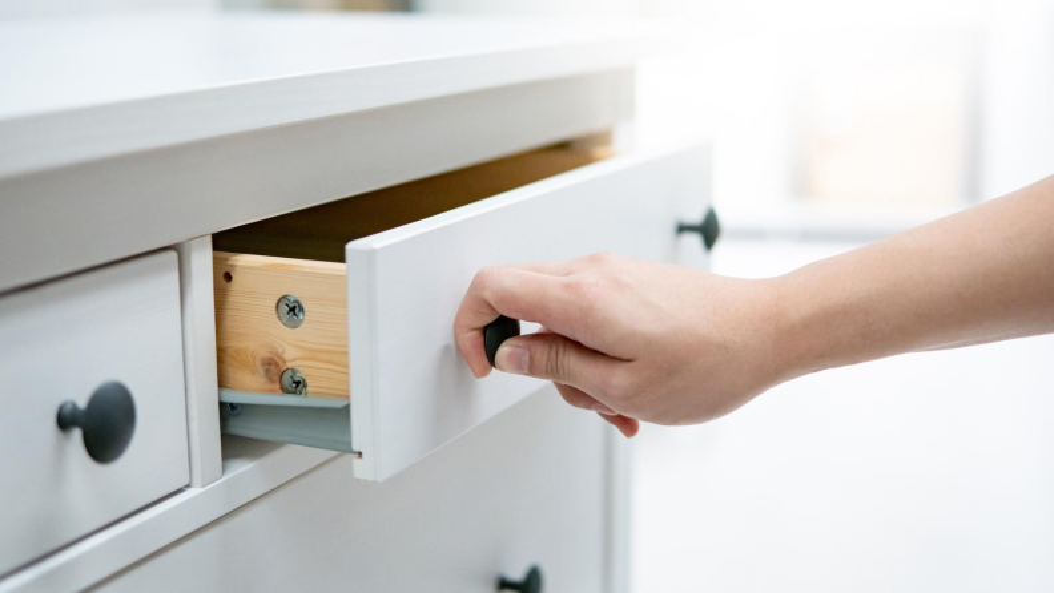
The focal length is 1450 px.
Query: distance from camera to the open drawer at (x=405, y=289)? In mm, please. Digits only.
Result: 909
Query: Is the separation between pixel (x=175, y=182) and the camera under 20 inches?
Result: no
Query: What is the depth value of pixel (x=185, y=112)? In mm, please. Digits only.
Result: 843
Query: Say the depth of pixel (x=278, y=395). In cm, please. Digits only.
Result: 94.0
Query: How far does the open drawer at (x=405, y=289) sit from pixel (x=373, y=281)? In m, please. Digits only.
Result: 0.037
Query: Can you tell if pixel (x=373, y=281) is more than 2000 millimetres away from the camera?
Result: no
